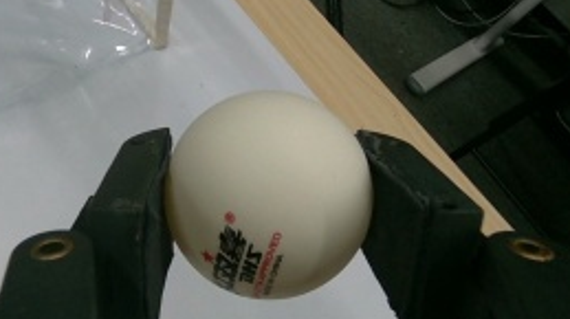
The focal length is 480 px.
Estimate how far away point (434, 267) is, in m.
0.071
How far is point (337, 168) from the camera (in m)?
0.080
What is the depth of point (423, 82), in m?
1.378
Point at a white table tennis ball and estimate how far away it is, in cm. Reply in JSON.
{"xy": [267, 179], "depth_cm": 7.6}
